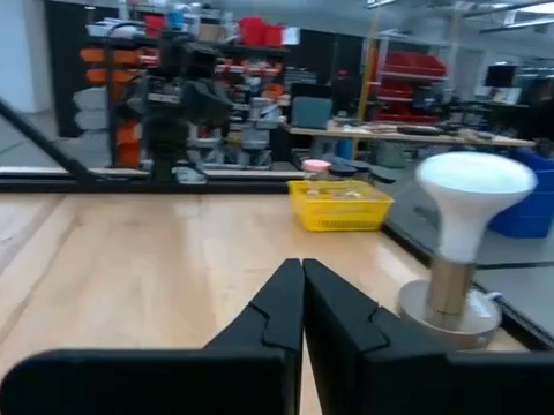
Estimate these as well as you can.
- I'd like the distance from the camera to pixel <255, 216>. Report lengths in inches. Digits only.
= 20.5
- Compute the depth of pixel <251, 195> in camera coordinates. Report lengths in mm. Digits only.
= 591
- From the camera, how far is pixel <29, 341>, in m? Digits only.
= 0.277
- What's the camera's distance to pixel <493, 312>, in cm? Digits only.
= 36.7
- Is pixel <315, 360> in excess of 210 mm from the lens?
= No.
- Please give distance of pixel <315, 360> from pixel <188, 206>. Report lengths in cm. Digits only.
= 46.1
